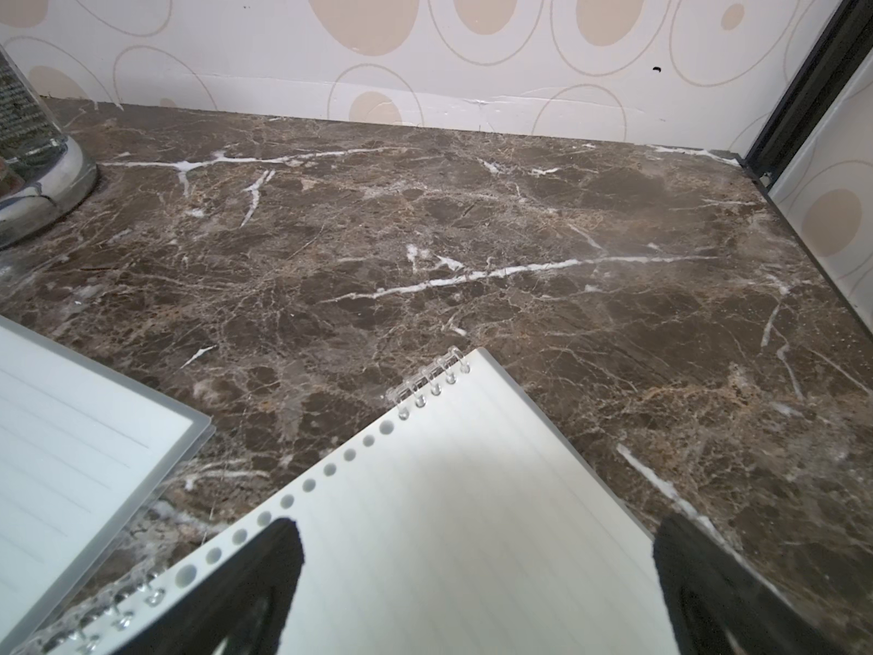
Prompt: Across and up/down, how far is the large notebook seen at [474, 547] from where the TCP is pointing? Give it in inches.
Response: left 0.1, down 2.1

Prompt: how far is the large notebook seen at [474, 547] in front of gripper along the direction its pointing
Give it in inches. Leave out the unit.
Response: 1.3

